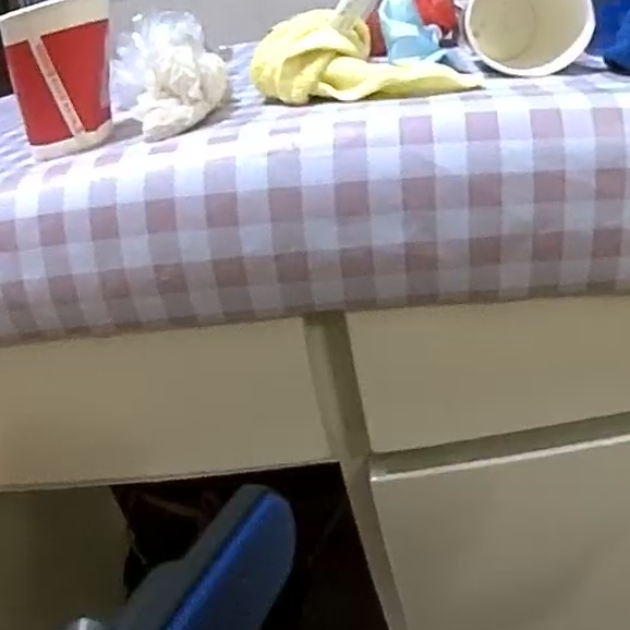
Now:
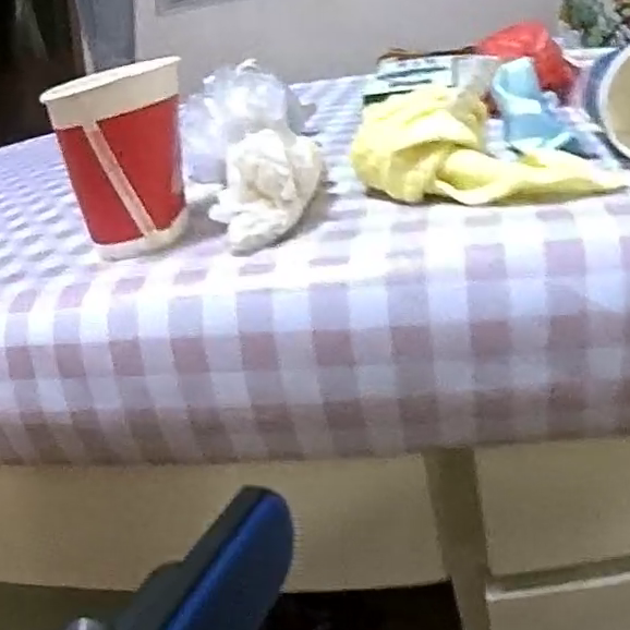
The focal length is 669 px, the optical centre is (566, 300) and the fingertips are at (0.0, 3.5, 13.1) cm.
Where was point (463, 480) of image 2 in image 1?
[341, 353]
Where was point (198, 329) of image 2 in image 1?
[112, 199]
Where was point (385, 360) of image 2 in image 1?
[263, 219]
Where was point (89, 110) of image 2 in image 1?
[35, 27]
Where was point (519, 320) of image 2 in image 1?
[376, 183]
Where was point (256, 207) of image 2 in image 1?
[167, 103]
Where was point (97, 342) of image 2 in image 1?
[28, 217]
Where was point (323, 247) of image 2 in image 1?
[219, 131]
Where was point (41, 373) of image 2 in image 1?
out of view
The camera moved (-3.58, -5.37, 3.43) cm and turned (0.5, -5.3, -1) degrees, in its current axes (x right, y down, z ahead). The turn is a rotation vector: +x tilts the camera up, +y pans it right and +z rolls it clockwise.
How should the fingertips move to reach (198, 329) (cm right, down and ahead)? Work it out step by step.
In image 1: (112, 199)
Lens distortion: too large to triangulate
Estimated depth ≈ 21.2 cm
Right of the camera ≈ -13.1 cm
Down from the camera ≈ 1.1 cm
From the fingertips = (right, down, depth) − fingertips = (-13.1, 1.1, 21.2) − (0.0, 3.5, 13.1) = (-13.1, -2.4, 8.1) cm
Between the fingers? no
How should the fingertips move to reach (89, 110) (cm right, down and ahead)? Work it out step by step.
In image 1: (35, 27)
Lens distortion: too large to triangulate
Estimated depth ≈ 20.3 cm
Right of the camera ≈ -18.5 cm
Down from the camera ≈ -7.3 cm
From the fingertips = (right, down, depth) − fingertips = (-18.5, -7.3, 20.3) − (0.0, 3.5, 13.1) = (-18.5, -10.8, 7.2) cm
Between the fingers? no
